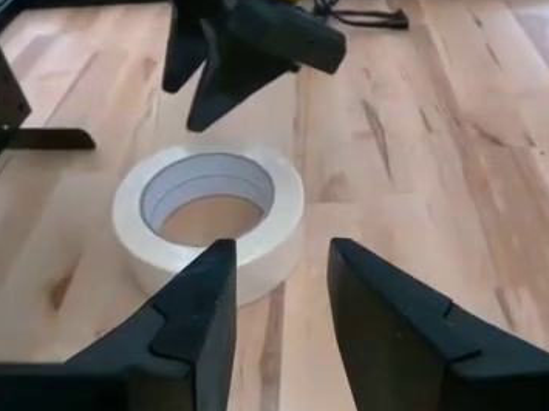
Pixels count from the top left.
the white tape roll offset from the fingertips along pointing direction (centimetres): 22.4
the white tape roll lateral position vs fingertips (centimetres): 4.2 left
